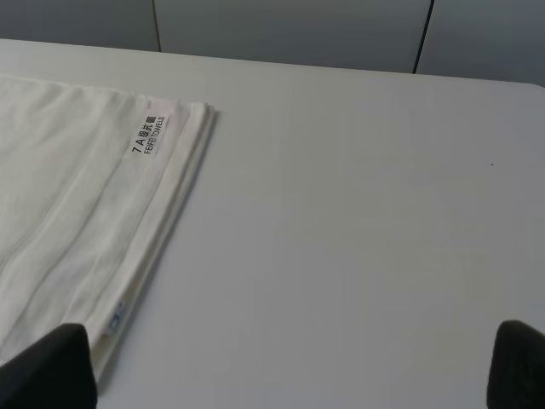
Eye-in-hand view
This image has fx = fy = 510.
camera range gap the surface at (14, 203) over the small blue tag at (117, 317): 0.075 meters
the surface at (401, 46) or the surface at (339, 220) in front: the surface at (339, 220)
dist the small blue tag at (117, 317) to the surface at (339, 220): 0.215 meters
